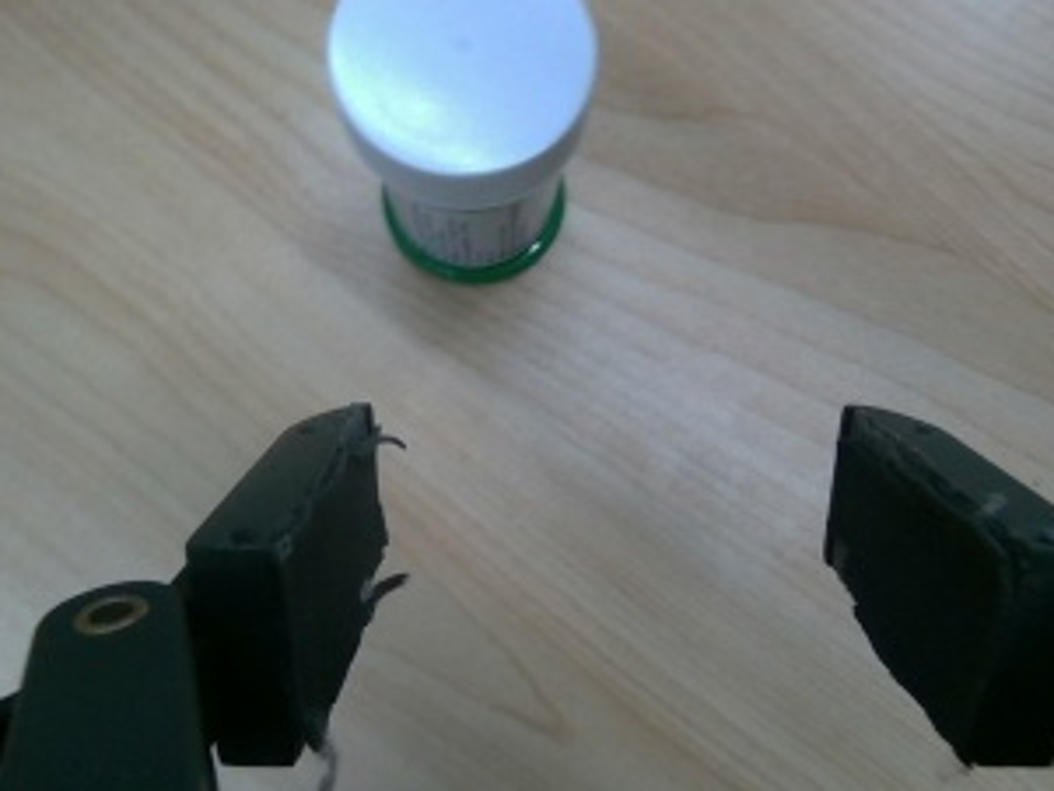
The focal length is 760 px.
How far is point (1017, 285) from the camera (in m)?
0.168
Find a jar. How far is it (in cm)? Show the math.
Position in the image: (463, 131)
Edge pixels: (351, 140), (579, 140)
Size in the image = 579 - 351 = 228 px
Physical size ~ 3.4 cm
Distance from the camera = focal length * physical size / size in the image = 760 * 3.4 / 228 = 11.3 cm
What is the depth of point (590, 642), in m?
0.153
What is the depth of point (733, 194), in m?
0.168
